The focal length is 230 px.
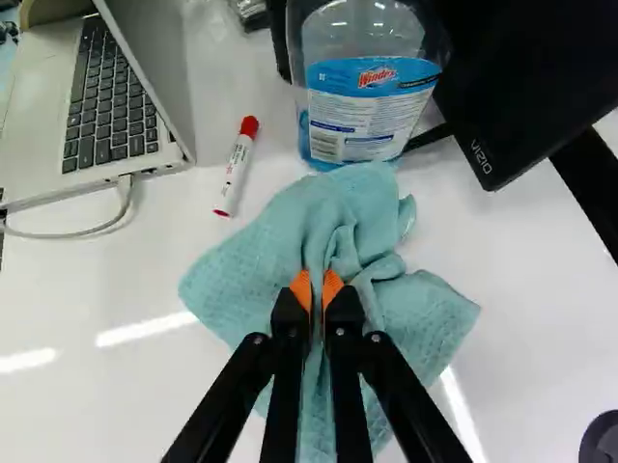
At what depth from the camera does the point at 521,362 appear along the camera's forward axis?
197 millimetres

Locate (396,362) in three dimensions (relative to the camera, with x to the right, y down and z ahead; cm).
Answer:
(3.7, 5.8, 10.9)

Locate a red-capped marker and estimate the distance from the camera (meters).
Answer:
(237,166), 0.236 meters

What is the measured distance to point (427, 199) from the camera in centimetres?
24.4

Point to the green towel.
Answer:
(242, 275)

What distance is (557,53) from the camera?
0.411 feet

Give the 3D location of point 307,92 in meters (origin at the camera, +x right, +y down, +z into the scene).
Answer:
(-0.008, -0.107, 0.166)

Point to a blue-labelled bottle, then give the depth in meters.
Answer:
[361,86], 0.153 meters

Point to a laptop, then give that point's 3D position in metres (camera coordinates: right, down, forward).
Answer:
(101, 105), at (-0.247, -0.154, 0.256)

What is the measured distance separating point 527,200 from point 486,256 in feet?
0.29

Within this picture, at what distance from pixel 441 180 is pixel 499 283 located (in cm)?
11.7

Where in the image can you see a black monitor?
[521,86]

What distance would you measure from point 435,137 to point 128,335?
13.60 inches

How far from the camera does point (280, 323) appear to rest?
0.402 feet

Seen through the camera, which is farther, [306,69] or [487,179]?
[487,179]

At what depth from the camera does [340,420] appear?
0.09 metres

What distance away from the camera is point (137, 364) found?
0.622ft

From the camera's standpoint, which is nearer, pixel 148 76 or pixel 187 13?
pixel 148 76

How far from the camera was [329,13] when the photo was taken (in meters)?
0.12

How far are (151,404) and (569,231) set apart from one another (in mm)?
425

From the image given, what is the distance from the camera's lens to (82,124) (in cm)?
24.7

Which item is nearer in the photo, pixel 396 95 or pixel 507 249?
pixel 396 95
